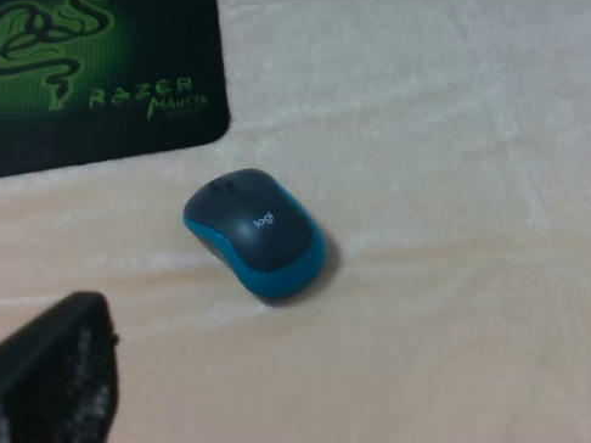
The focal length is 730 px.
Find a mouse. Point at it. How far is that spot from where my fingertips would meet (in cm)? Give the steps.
Where the fingertips would meet: pixel (394, 344), depth ≈ 12.0 cm
Mouse: pixel (243, 214), depth ≈ 40.3 cm
Ahead = object depth - fingertip depth = 40.3 - 12.0 = 28.3 cm
Right of the fingertips ≈ -7.2 cm
Down from the fingertips ≈ 0.2 cm
Total distance = √(ahead² + right² + down²) = √(28.3² + (-7.2)² + 0.2²) = 29.2 cm
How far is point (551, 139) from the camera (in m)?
0.481
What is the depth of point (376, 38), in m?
0.560
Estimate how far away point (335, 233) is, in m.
0.436
